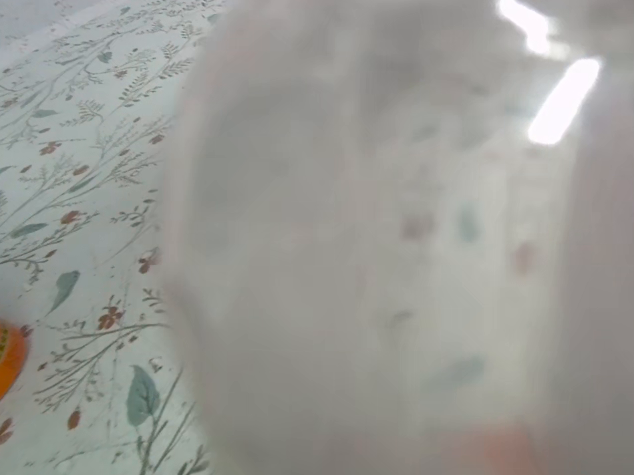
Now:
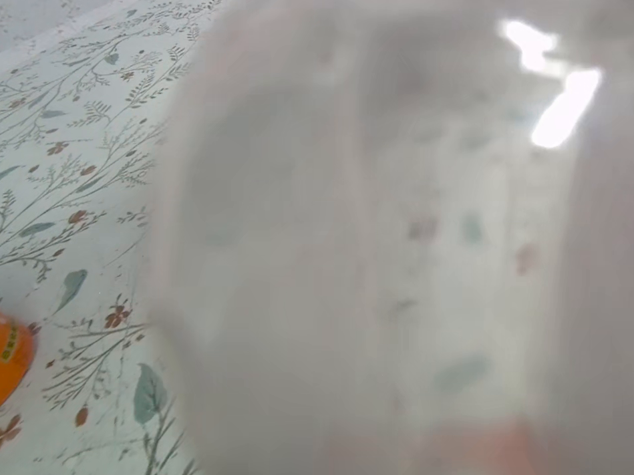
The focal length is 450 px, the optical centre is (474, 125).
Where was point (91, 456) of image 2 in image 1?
[83, 459]
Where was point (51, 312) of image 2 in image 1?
[43, 314]
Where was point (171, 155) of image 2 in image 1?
[163, 154]
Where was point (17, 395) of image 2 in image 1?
[8, 398]
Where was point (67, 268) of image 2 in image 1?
[59, 270]
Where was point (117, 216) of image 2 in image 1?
[110, 216]
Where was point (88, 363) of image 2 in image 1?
[80, 365]
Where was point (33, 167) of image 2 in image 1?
[25, 167]
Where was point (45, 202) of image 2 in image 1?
[37, 202]
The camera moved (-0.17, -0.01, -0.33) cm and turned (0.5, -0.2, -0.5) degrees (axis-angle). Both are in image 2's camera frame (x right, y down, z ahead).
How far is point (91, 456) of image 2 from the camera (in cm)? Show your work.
In image 1: (83, 459)
Lens distortion: small, but non-square pixels can throw off triangulation
Estimated depth ≈ 20.0 cm
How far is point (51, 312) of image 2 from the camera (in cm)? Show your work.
In image 1: (43, 314)
Lens distortion: small, but non-square pixels can throw off triangulation
Estimated depth ≈ 26.0 cm
